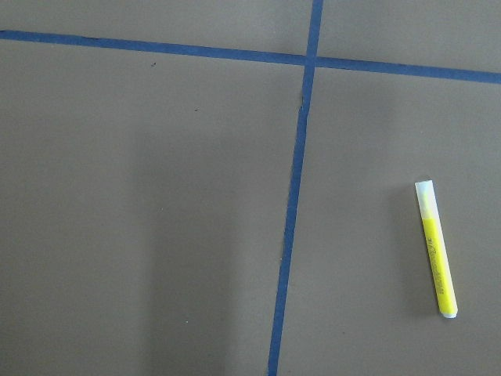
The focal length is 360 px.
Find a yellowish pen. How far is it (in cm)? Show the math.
Position in the image: (446, 297)
Edges: (423, 181), (449, 317)
Size in pixels = sqrt((449 - 423)^2 + (317 - 181)^2) = 138 px
True size: about 13.4 cm
Distance = focal length * true size / size in pixels = 360 * 13.4 / 138 = 35.0 cm
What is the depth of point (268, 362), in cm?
37.0
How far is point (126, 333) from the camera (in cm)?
38.1
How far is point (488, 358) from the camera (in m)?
0.35
